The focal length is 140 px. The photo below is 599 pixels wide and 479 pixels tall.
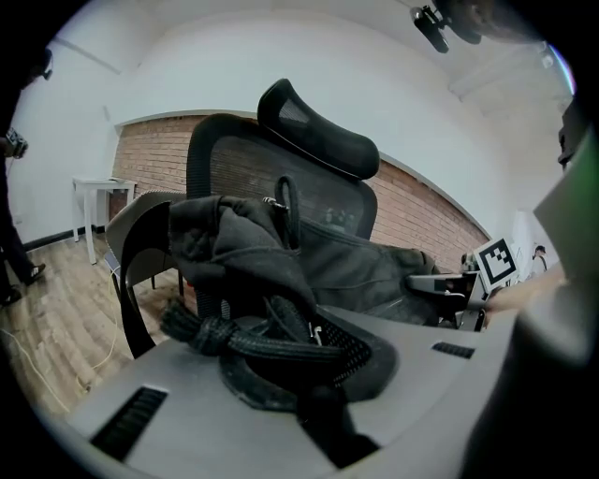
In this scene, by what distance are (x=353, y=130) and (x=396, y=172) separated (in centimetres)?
48.4

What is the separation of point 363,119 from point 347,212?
2.860ft

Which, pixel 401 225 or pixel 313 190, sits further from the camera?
pixel 401 225

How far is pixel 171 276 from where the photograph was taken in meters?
0.981

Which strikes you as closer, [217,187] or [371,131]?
[217,187]

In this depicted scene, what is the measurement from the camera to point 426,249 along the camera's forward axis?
1081 millimetres

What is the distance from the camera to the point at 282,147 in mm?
255

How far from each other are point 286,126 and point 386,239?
1139 millimetres

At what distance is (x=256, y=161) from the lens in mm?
235

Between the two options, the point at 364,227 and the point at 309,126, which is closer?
the point at 309,126

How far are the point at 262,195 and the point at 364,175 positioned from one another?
29.1 centimetres

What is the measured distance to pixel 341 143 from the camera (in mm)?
310

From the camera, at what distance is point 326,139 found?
29.0 cm

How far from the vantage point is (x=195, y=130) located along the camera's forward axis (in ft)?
0.520

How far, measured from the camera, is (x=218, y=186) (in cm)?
20.5

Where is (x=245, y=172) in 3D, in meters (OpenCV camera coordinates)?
(-0.093, -0.114, 0.229)

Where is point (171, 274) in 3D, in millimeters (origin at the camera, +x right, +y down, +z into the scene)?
(-1135, 339, 993)
